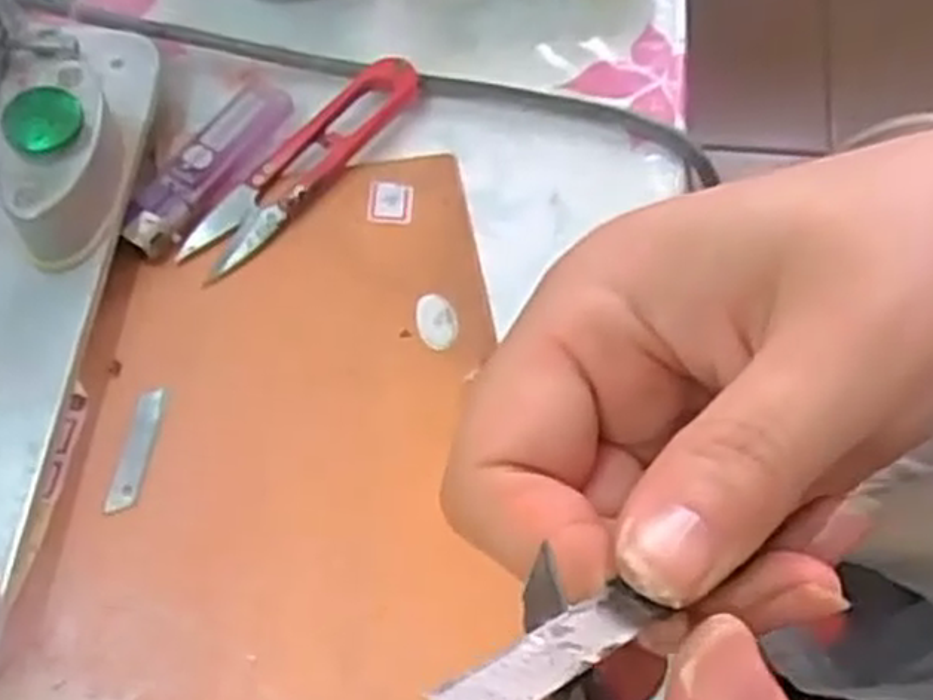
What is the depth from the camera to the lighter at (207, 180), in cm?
34.6
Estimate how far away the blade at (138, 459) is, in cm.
31.4
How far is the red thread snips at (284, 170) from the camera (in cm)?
34.8
